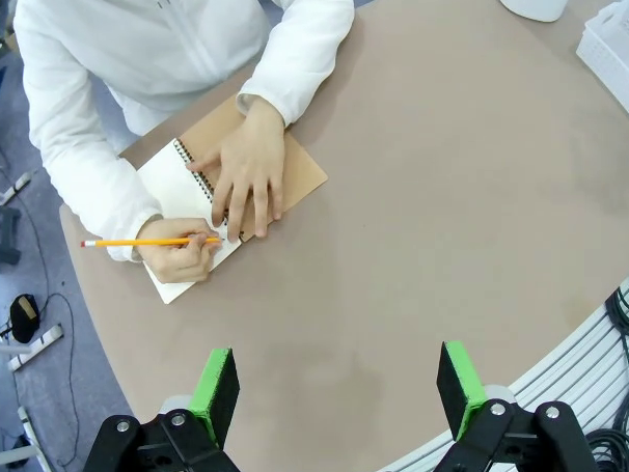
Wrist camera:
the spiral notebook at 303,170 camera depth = 50 centimetres
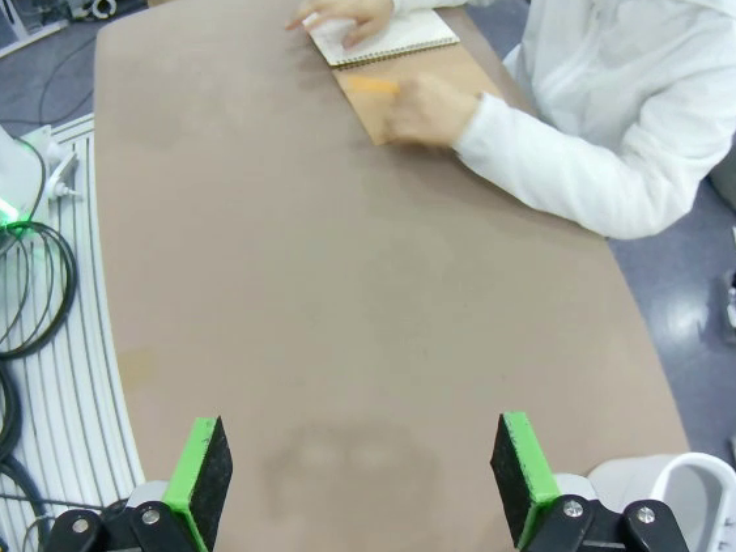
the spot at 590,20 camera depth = 53 centimetres
